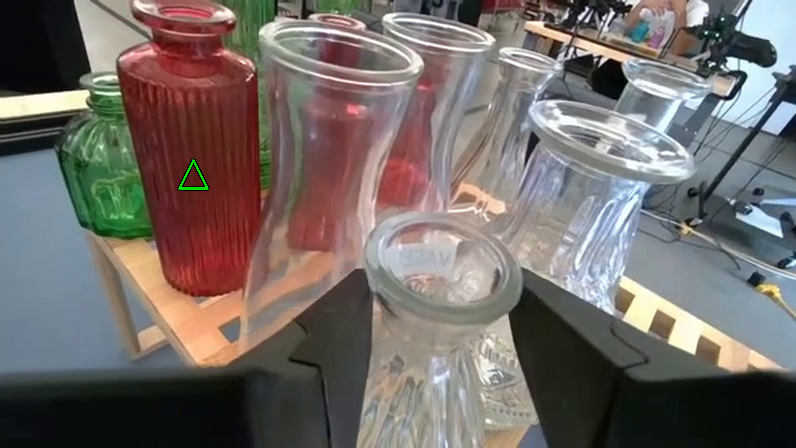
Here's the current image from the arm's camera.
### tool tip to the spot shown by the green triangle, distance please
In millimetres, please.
I'd put it at 119 millimetres.

